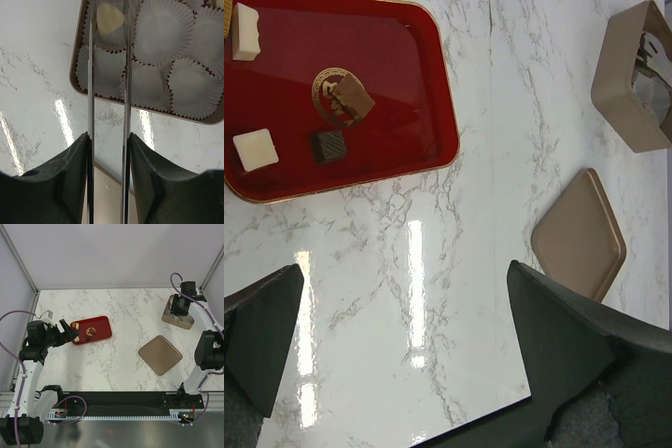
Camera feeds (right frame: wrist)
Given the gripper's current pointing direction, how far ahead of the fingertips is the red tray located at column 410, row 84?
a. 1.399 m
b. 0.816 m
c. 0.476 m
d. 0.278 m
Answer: d. 0.278 m
